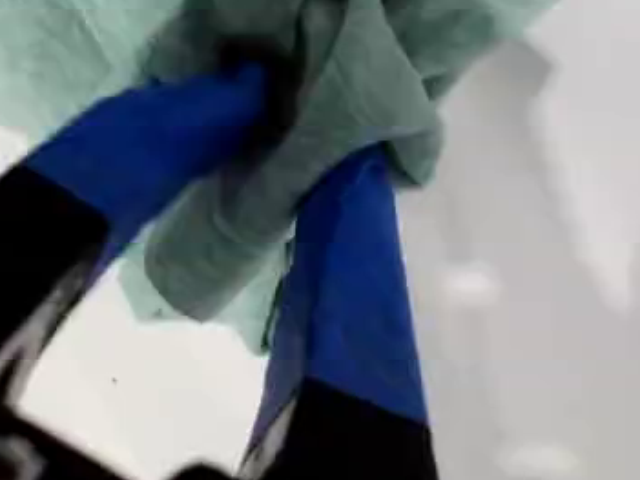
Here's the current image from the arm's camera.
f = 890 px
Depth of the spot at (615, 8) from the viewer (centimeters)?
16.1
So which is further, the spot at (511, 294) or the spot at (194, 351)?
spot at (194, 351)
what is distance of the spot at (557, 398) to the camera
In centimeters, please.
19.9
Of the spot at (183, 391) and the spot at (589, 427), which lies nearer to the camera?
spot at (589, 427)
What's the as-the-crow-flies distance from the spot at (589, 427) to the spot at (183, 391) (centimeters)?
11.2
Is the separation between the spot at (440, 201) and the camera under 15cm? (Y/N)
N
